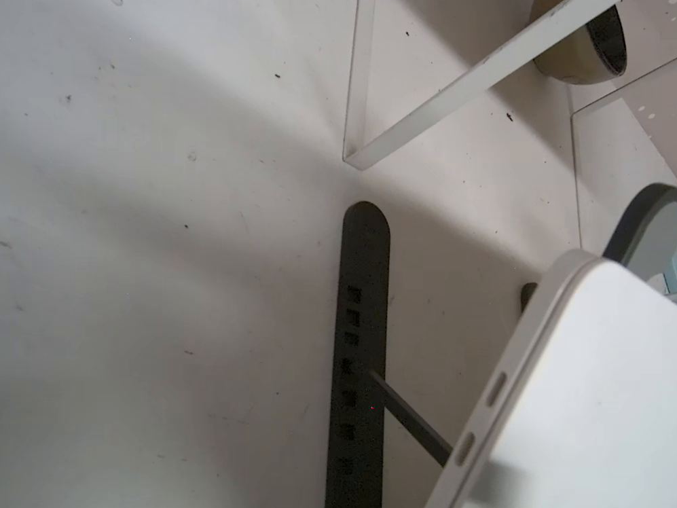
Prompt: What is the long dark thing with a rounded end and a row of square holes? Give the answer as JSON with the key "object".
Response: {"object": "a strap, like a watch band"}

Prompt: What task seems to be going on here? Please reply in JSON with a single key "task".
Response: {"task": "possibly reaching toward or handling a dark strap with square holes on a white surface"}

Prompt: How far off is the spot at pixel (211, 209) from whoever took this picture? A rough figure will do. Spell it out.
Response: nineteen centimetres

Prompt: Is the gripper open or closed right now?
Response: Can't tell from this view

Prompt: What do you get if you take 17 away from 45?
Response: 28

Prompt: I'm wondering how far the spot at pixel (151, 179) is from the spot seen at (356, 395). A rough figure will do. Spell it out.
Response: twelve centimetres

